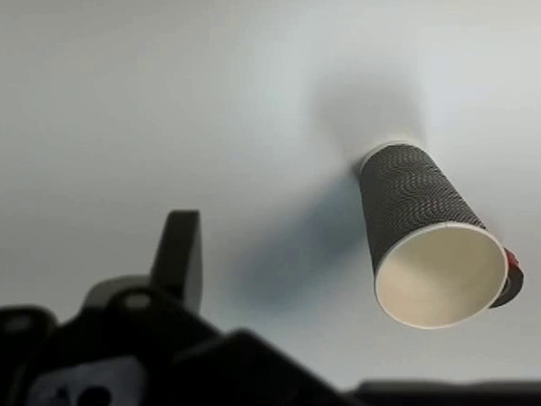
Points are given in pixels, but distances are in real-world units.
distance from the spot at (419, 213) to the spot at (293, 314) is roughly 24cm
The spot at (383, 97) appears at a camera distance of 51cm.
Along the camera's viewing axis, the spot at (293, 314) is 63cm out.
